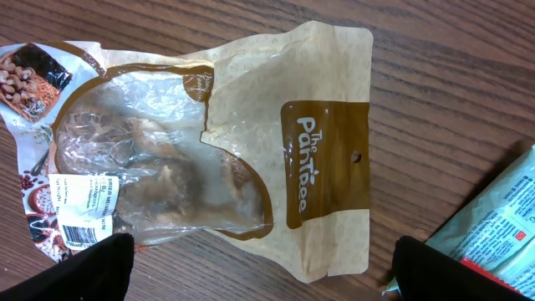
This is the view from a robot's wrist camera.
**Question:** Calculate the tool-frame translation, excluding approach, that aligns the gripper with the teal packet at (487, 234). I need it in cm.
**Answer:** right by 12.9 / down by 3.9

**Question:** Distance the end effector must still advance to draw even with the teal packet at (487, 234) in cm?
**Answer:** 5.1

